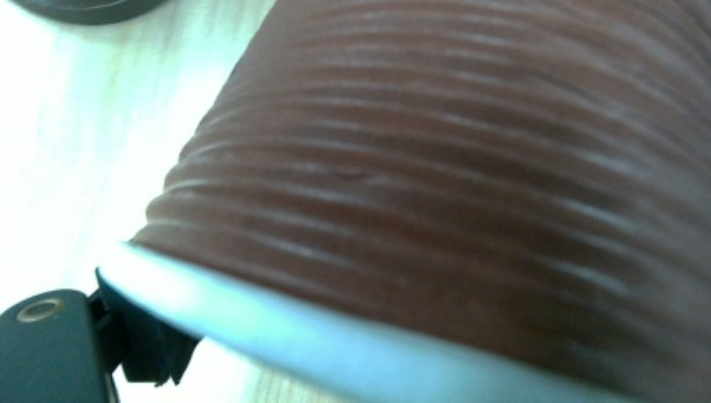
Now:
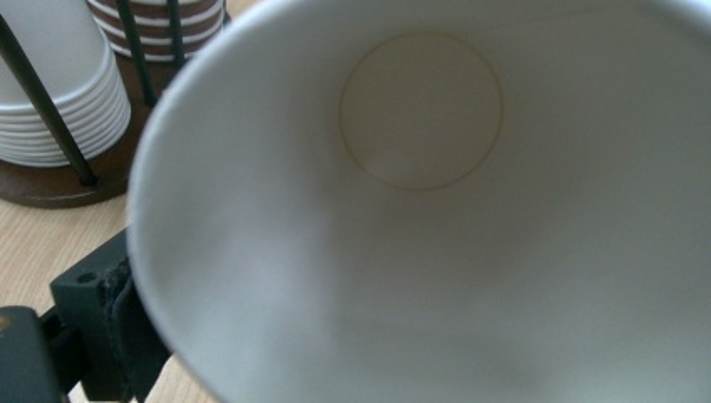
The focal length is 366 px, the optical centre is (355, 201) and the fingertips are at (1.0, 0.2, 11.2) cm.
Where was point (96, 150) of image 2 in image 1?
out of view
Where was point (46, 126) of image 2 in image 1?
out of view
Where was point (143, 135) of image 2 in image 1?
out of view
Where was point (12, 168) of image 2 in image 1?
out of view
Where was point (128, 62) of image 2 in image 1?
out of view
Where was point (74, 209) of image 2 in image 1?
[121, 23]
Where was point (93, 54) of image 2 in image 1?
out of view
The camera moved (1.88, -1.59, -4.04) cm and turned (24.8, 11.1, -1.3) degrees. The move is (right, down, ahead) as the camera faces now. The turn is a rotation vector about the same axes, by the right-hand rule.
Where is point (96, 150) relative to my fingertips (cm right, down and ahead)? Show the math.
Match in image 1: out of view, so can't triangulate
Estimated depth ≈ 20.1 cm
Right of the camera ≈ -14.4 cm
Down from the camera ≈ -2.9 cm
From the fingertips = (right, down, depth) - fingertips = (-14.4, -2.9, 20.1) - (1.0, 0.2, 11.2) = (-15.4, -3.1, 8.9) cm
Would closing now pinch that exact spot? no
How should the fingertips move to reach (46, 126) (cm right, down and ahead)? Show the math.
Match in image 1: out of view, so can't triangulate
Estimated depth ≈ 15.5 cm
Right of the camera ≈ -13.3 cm
Down from the camera ≈ -3.2 cm
From the fingertips = (right, down, depth) - fingertips = (-13.3, -3.2, 15.5) - (1.0, 0.2, 11.2) = (-14.3, -3.4, 4.3) cm
Would closing now pinch that exact spot? no
